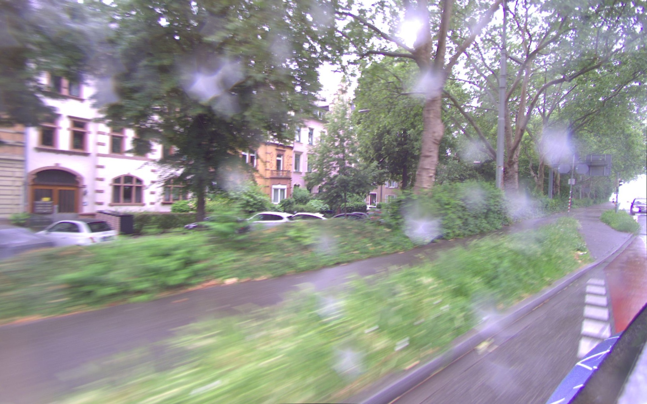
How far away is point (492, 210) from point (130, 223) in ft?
64.3

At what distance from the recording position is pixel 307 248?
22.9 ft

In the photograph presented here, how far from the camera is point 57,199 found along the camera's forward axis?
91.6 feet

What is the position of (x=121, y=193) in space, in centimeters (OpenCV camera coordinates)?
(-1708, -42, 2897)

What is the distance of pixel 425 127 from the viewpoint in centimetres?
1089

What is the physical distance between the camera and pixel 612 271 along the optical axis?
22.4 feet

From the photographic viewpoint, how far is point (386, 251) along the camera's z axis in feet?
26.2

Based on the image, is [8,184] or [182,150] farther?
[8,184]

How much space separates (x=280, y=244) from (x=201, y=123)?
38.7 ft

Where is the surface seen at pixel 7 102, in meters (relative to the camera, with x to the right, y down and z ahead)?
(-10.65, -3.14, 11.43)

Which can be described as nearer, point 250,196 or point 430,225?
point 430,225

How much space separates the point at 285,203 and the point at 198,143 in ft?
54.1

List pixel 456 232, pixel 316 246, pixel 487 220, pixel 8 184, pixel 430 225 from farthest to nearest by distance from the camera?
pixel 8 184 → pixel 487 220 → pixel 456 232 → pixel 430 225 → pixel 316 246

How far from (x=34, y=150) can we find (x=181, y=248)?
2374cm

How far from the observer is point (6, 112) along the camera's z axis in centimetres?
1157

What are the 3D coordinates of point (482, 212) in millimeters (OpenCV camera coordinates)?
(6763, 570, 13837)

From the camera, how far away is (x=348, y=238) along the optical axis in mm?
7844

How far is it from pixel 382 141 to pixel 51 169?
25472 mm

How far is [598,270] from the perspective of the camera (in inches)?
283

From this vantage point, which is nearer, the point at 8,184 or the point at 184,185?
the point at 184,185

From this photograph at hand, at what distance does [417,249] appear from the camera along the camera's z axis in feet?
29.2

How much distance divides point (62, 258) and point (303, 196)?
31.3m

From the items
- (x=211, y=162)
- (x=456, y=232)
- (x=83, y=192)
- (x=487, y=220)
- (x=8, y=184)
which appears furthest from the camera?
(x=83, y=192)
